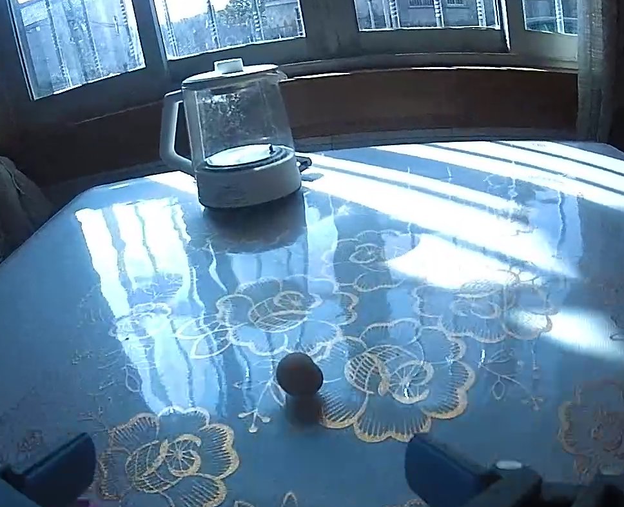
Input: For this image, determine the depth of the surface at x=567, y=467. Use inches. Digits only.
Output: 8.1
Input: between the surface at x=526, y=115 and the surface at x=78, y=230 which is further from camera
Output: surface at x=526, y=115
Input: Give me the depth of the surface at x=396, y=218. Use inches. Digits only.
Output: 19.7
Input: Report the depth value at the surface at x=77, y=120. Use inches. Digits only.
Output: 46.2
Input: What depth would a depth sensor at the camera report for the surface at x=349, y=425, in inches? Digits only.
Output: 10.0
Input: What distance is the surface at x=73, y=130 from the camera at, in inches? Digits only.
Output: 44.5
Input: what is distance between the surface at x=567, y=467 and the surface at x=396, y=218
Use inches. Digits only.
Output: 13.1
